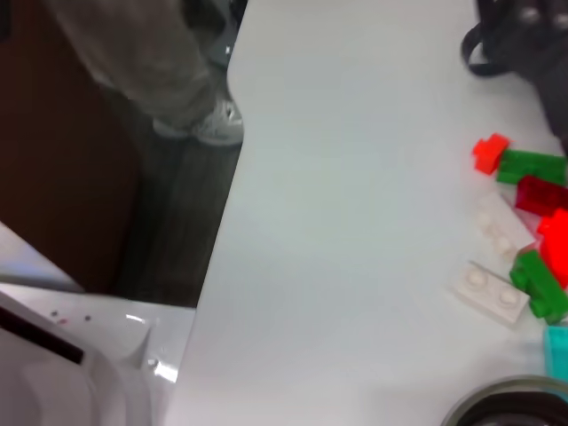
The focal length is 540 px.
Give me the depth of point [471, 194].
a. 57.2 centimeters
b. 113.3 centimeters
c. 28.9 centimeters
d. 14.6 centimeters
c

How distant is point [295, 67] from point [512, 210]?
a. 4.5 centimeters
b. 8.6 centimeters
c. 16.4 centimeters
c

Depth reading at point [215, 149]?
a. 250.2 centimeters
b. 64.5 centimeters
c. 127.1 centimeters
c

Is point [247, 171] more remote from the camera than point [472, 232]?
a. No
b. Yes
b

Estimate how far from the lens point [295, 67] is.
a. 35.4 centimeters
b. 70.0 centimeters
c. 138.5 centimeters
a

Which one is less deep in the scene, point [512, 210] or point [181, 177]?
a. point [181, 177]
b. point [512, 210]
b

Point [247, 171] and point [471, 194]: distance?
a. 12.7 centimeters
b. 29.0 centimeters
c. 19.2 centimeters
d. 43.8 centimeters
a

